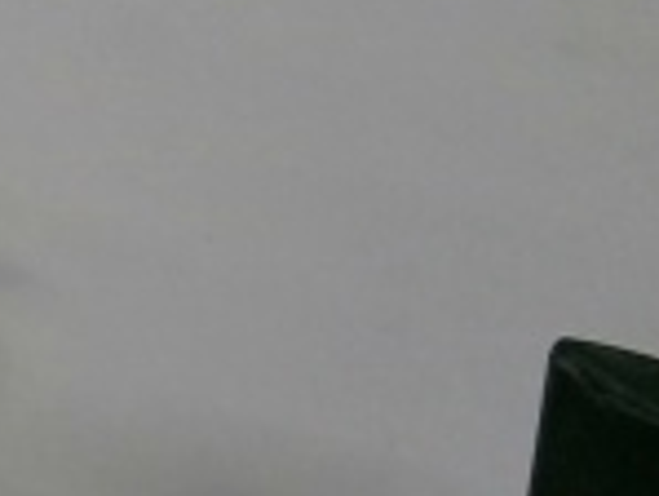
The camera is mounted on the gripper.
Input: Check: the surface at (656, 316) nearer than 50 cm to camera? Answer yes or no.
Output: yes
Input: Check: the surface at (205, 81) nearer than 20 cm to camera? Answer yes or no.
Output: no
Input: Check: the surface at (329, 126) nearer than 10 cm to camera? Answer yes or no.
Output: no
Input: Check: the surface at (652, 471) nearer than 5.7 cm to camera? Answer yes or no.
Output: no
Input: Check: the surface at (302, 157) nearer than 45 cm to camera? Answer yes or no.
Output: yes
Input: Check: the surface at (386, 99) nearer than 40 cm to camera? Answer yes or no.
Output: yes
